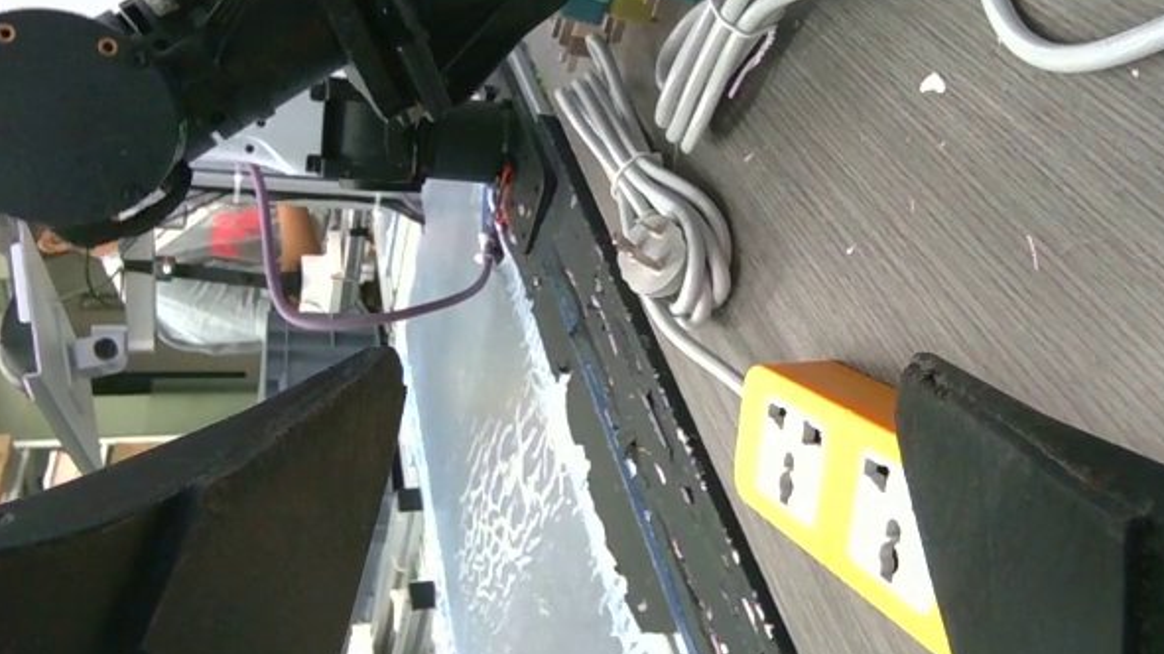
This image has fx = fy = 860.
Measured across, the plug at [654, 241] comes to 29 millimetres.
